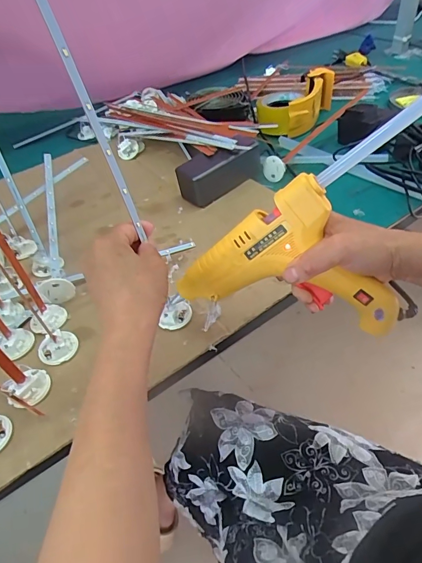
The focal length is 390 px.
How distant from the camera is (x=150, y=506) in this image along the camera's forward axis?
20.9 centimetres

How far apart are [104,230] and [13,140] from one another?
1.329 ft

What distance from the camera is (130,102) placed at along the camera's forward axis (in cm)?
73.8

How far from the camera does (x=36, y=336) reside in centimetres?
42.2

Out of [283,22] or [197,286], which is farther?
[283,22]

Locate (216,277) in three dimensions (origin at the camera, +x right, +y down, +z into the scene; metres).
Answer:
(0.005, -0.003, 0.368)

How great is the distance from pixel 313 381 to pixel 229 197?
83.0 cm

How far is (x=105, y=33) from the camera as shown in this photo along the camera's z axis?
0.758 m

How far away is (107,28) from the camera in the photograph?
0.738 meters

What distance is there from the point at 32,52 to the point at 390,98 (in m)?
0.707

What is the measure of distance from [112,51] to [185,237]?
57.4 cm

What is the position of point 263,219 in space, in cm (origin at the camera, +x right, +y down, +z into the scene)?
(4.7, -5.4, 34.3)

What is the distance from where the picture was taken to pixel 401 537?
0.284m

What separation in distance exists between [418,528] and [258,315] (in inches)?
9.10

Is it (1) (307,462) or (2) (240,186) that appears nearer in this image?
(1) (307,462)

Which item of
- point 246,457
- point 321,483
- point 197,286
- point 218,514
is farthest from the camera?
point 218,514

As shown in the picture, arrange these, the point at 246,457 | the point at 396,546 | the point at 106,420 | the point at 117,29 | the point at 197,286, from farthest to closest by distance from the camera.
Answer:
the point at 117,29 > the point at 246,457 > the point at 197,286 > the point at 396,546 > the point at 106,420

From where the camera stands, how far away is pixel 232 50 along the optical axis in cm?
102.9

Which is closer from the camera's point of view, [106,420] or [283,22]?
[106,420]

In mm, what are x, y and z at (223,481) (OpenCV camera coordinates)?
(16, 266, 507)

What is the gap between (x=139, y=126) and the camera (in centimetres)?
71.5

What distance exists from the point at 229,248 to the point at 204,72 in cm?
85.3

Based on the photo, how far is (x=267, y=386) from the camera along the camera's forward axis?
1214 millimetres
